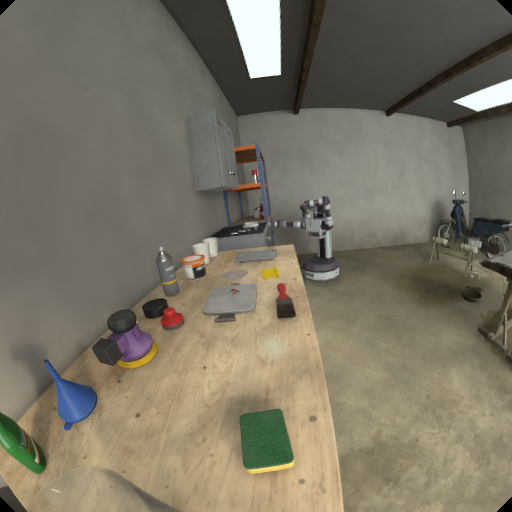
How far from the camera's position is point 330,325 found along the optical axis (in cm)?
185.3

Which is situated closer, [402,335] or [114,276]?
[114,276]

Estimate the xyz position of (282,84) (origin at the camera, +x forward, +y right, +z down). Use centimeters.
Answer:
(234.8, 38.4, -248.3)

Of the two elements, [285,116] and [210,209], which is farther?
[285,116]

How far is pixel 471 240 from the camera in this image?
2454mm

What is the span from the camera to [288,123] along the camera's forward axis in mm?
3451

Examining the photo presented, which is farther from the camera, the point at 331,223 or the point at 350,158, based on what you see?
the point at 350,158

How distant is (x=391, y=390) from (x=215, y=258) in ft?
4.75

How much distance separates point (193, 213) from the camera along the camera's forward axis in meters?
1.41

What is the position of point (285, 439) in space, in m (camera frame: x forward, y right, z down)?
(0.206, 0.039, 0.244)

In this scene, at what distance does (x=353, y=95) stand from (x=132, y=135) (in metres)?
3.63

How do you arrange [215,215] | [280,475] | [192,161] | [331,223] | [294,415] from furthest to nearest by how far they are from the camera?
[331,223], [215,215], [192,161], [294,415], [280,475]

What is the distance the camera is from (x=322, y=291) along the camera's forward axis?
8.336 feet

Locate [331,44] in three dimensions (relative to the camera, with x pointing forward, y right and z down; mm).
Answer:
(1336, 802, -2246)

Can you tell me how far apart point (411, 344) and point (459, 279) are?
1.77 m

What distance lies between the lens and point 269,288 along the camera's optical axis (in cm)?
75.9

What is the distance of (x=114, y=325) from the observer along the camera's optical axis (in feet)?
1.26

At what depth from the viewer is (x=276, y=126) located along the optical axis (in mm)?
3494

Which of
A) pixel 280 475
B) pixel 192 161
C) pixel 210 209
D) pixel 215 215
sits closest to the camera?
pixel 280 475

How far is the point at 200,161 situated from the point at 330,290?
2.08 m

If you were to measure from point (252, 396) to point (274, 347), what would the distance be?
0.14 metres

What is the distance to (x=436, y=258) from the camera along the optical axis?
9.283 ft

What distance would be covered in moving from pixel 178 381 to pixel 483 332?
234.1cm
